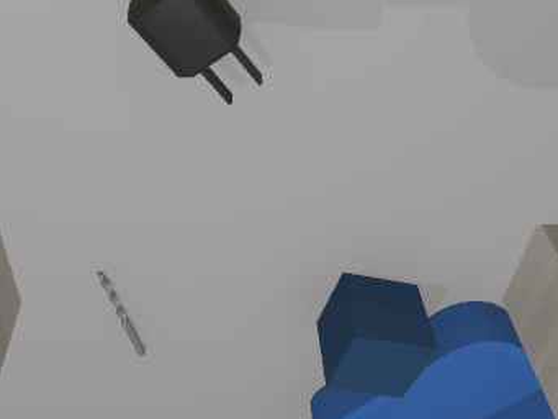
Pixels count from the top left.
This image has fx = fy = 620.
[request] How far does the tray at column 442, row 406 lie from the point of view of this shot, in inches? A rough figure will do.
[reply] 14 inches
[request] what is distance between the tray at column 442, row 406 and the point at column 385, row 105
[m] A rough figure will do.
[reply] 0.21 metres
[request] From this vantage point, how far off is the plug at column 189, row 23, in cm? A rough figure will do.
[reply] 18 centimetres
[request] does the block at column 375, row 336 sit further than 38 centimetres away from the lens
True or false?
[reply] false
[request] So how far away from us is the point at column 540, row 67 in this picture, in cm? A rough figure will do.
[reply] 23 centimetres
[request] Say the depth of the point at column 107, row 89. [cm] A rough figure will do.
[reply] 22 centimetres
